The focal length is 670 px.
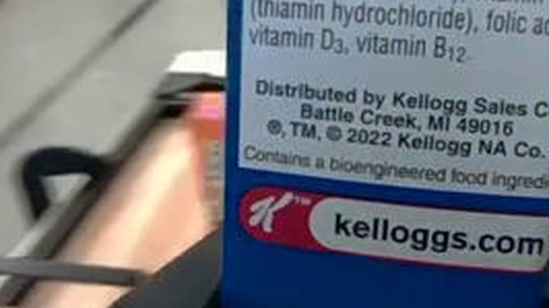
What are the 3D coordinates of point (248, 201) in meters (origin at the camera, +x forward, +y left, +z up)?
(0.076, 0.003, -0.005)

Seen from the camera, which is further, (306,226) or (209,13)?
(209,13)

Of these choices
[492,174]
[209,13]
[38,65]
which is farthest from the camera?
[209,13]

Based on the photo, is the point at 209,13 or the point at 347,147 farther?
the point at 209,13

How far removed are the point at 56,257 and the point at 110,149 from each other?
0.489 feet

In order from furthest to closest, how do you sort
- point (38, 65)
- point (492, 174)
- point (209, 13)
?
1. point (209, 13)
2. point (38, 65)
3. point (492, 174)

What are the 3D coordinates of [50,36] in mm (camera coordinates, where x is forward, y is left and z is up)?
(3520, 1163, 614)

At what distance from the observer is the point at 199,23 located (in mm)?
3469

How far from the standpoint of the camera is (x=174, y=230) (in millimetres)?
625

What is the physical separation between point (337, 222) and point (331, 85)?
0.015 m

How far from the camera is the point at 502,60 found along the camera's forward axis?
68 mm

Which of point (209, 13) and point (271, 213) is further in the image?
point (209, 13)

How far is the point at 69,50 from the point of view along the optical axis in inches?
131.28

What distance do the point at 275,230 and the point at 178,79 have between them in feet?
2.593

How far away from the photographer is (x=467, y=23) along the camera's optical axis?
0.067m

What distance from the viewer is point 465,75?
6.8 centimetres

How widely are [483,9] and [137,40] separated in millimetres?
3410

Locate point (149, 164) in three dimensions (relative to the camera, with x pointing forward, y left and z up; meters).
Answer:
(0.729, 0.134, -0.011)

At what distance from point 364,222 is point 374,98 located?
0.014 meters

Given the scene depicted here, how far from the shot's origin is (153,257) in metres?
0.596

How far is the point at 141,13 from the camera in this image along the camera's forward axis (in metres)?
3.658

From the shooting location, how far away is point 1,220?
2.182 meters

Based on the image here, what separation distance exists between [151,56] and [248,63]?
318.2 cm
